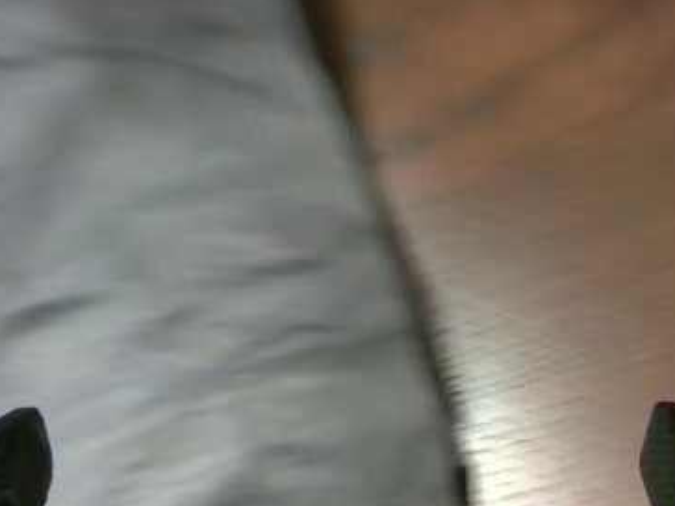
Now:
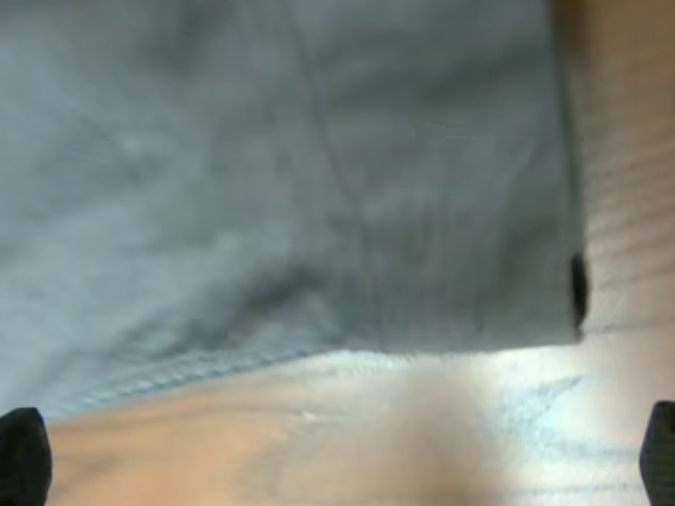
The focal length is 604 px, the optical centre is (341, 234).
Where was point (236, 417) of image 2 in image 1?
out of view
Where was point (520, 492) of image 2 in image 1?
out of view
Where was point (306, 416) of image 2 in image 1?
out of view
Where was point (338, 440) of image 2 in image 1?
out of view
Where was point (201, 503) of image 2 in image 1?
out of view
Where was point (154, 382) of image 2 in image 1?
out of view
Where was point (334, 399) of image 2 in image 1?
out of view
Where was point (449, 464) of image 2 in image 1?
out of view
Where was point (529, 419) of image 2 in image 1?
out of view
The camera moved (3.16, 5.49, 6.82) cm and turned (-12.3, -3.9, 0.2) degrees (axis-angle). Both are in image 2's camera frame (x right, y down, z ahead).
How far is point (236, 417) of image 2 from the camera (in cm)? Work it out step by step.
Match in image 1: out of view, so can't triangulate
Depth by eye ≈ 19.6 cm
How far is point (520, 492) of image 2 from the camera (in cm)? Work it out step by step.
Match in image 1: out of view, so can't triangulate
Depth by eye ≈ 20.4 cm
